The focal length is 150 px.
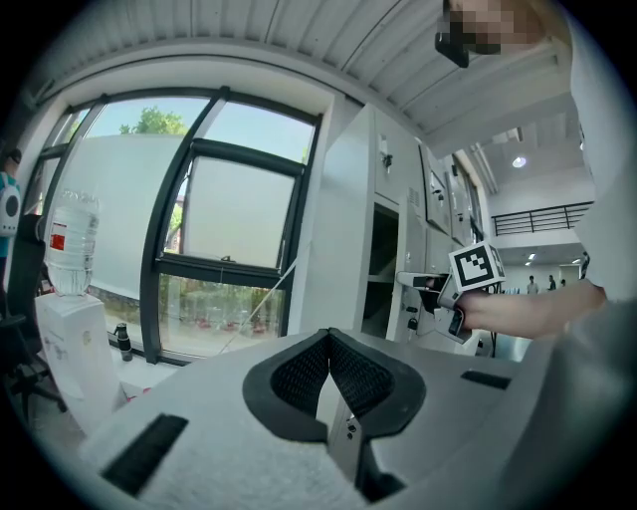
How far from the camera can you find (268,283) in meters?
0.924

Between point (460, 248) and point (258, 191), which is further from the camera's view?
point (258, 191)

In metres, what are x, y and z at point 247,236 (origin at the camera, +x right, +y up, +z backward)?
(-0.525, 0.132, -0.989)

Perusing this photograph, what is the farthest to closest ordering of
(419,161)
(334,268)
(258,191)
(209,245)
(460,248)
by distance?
(258,191), (209,245), (460,248), (419,161), (334,268)

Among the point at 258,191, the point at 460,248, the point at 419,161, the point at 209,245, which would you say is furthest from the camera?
the point at 258,191

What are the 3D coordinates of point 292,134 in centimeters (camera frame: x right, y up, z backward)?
(-25.7, 103.2, -107.6)

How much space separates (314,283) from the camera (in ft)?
2.085

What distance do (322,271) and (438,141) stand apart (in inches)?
77.83

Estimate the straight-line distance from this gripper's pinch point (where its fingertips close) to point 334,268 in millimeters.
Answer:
382

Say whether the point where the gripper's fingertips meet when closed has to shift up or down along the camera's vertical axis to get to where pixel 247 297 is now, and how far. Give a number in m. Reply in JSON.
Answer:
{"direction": "down", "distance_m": 0.231}

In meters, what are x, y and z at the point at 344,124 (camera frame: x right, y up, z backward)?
(0.172, 0.999, -0.923)

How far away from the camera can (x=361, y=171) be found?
16.99 inches

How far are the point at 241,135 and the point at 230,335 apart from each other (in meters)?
1.516

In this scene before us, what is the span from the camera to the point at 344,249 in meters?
0.456

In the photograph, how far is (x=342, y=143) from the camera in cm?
59.8

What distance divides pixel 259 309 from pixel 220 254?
0.467m

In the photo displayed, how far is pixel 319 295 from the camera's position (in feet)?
1.849

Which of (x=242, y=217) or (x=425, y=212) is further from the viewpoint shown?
(x=242, y=217)

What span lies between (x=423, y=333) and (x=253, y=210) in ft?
3.959

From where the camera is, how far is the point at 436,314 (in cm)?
23.1

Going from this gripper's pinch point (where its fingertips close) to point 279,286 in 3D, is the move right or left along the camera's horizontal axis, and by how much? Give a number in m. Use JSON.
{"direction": "left", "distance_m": 0.288}

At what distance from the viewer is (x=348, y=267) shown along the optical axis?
0.418 metres

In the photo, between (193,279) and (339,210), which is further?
(193,279)

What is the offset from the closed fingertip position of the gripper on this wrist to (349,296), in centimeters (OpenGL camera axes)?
(6.6, -5.6, -28.2)

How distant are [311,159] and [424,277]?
114.8cm

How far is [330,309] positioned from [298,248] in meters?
0.585

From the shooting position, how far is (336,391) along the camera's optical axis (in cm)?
35.1
